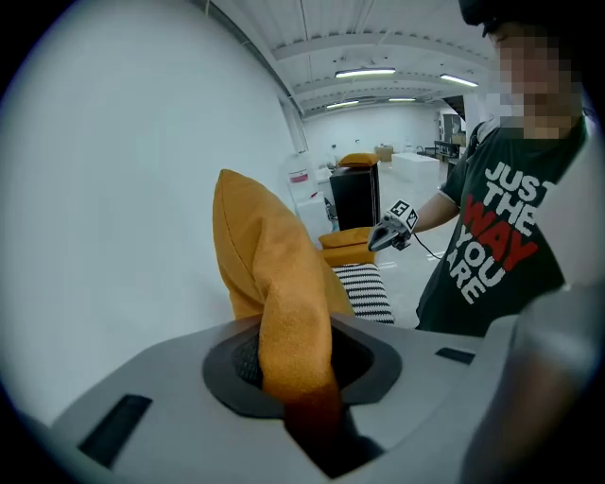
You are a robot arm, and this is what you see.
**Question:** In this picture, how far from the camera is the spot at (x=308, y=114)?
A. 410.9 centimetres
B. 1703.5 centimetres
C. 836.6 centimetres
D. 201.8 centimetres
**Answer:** A

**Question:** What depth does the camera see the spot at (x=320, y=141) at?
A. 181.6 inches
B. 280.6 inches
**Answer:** A

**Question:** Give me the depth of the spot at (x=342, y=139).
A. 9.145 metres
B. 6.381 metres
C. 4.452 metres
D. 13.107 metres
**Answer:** C

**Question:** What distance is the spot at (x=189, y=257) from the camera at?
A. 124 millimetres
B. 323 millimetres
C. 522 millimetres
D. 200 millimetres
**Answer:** B

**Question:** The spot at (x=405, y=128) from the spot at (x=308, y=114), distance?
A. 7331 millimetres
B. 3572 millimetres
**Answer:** B

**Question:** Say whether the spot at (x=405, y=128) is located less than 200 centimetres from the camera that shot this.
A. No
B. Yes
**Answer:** A

